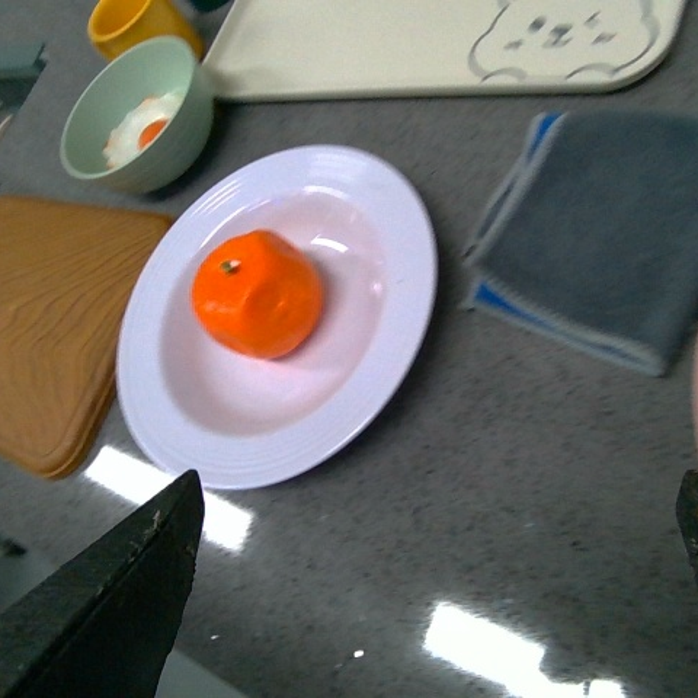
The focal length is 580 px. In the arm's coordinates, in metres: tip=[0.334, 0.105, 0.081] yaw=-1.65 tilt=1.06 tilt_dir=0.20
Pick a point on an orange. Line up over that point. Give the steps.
Orange: pixel (256, 294)
Going straight down, the gripper lands at: (580, 587)
Gap right in the picture ≈ -0.144 m
Gap up in the picture ≈ 0.150 m
Picture right, in the arm's axes = (cos(yaw), sin(yaw)) = (cos(-1.65), sin(-1.65)) = (-0.079, -0.997)
Picture up, in the arm's axes = (-sin(yaw), cos(yaw)) = (0.997, -0.079)
Move = gap right · picture right + gap up · picture up = -0.144 · (-0.079, -0.997) + 0.150 · (0.997, -0.079) = (0.161, 0.132) m
Target = tip + move = (0.334, 0.105) + (0.161, 0.132) = (0.495, 0.237) m
Length of the move = √(0.161² + 0.132²) = 0.208 m
Lined up before the move (within 0.02 m)? 0.208 ≥ 0.02, so no
